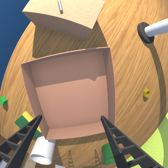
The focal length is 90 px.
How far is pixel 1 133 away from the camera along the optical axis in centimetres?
26.4

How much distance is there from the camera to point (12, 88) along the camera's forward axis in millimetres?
235

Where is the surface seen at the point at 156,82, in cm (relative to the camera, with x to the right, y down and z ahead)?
(33.2, -0.9, 30.3)

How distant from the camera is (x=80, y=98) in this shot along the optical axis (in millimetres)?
268

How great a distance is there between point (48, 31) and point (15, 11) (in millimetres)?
363

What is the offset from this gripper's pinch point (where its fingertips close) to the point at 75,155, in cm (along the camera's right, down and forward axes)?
(-1.6, 30.7, 22.2)

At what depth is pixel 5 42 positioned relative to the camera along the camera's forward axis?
33.7 centimetres

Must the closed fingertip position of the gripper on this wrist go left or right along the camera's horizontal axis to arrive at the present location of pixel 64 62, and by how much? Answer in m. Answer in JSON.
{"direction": "left", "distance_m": 0.038}

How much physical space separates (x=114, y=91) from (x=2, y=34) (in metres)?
0.615

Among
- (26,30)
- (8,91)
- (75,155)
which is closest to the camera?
(26,30)

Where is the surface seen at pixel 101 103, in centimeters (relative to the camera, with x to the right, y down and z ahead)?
(5.9, 6.4, 28.0)

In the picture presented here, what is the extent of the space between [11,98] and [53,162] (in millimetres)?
428

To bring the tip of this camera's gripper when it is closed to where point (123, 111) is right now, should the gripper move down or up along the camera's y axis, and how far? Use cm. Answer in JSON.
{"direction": "down", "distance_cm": 6.0}

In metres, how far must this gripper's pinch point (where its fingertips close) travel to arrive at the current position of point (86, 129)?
0.191

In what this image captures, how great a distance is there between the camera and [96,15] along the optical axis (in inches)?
5.56

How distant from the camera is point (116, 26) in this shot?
0.780 feet

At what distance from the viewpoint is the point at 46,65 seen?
0.235 metres

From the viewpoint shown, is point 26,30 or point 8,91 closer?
point 26,30

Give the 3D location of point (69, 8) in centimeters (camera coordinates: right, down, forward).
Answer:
(-2.6, -15.7, 13.1)

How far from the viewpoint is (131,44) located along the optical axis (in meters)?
0.257

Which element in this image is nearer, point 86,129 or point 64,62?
point 64,62

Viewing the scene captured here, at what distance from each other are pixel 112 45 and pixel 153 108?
36.9 cm

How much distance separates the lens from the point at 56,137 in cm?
23.5

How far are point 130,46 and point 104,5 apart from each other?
0.178 m

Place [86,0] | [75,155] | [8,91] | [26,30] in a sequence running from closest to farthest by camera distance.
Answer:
[86,0] < [26,30] < [8,91] < [75,155]

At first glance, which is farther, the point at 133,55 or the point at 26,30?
the point at 133,55

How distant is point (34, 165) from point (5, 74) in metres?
1.525
